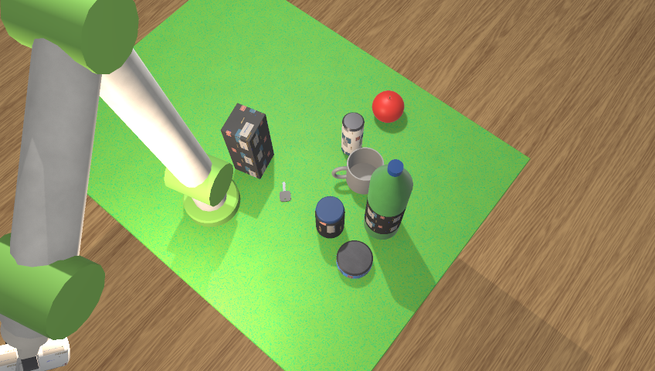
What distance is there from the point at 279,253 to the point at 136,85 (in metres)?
0.613

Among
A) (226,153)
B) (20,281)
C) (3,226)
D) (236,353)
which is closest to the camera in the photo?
(20,281)

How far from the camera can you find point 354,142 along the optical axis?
130.0 cm

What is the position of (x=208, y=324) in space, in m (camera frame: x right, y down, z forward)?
(-0.475, 0.555, 2.124)

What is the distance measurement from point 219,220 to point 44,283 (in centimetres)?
64.0

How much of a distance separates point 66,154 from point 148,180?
0.723 metres

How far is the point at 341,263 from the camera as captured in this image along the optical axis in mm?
1217

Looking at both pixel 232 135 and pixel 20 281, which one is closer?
pixel 20 281

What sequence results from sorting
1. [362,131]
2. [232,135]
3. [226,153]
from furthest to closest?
[226,153]
[362,131]
[232,135]

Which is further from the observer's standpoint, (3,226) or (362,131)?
(3,226)

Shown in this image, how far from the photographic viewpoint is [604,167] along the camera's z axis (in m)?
2.397

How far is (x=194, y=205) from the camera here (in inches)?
50.33

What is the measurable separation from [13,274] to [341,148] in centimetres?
86.4

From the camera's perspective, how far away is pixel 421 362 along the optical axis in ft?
6.755

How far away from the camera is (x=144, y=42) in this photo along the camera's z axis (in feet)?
4.995

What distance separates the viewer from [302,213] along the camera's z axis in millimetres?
1305

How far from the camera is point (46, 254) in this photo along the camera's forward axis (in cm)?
64.4

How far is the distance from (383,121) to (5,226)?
183.0cm

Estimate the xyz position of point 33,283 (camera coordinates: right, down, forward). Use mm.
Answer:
(-350, 116, 632)

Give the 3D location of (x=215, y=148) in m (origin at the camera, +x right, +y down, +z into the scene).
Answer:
(-0.293, -0.098, 1.382)

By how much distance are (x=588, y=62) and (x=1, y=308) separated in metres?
2.719

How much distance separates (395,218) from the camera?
3.775ft
